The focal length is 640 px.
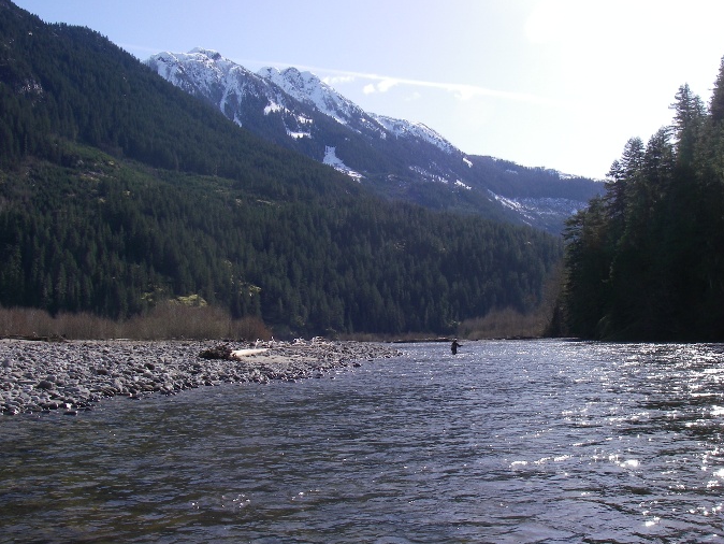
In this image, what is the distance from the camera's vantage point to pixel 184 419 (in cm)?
1665

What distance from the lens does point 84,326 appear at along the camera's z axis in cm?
7486

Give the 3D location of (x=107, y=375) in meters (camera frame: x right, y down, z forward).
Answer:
(-10.06, 4.10, 25.49)

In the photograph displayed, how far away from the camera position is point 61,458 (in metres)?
11.9

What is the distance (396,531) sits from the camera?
320 inches

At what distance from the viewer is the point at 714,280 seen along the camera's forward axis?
159 ft

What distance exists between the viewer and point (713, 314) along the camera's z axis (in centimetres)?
4955

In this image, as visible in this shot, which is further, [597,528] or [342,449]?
[342,449]

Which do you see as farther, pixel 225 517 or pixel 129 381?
pixel 129 381

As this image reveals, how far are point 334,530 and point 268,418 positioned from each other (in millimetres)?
9119

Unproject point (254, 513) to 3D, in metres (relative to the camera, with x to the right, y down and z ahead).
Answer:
(-1.48, 3.31, 8.84)

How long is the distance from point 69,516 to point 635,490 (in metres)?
8.10

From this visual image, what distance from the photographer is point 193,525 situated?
328 inches

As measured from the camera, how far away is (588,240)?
251 ft

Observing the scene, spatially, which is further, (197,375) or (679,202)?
(679,202)

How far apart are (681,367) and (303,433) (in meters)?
20.9

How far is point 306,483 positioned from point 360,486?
2.90 feet

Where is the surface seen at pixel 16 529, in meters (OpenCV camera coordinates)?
(-4.30, 3.20, 8.04)

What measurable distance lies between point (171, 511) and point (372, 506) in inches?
110

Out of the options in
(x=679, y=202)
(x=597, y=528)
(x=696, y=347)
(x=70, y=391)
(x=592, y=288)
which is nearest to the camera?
(x=597, y=528)

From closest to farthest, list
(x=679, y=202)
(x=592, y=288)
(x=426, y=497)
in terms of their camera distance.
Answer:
(x=426, y=497)
(x=679, y=202)
(x=592, y=288)

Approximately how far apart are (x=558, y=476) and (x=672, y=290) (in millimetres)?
48833

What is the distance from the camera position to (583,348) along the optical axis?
50284 mm
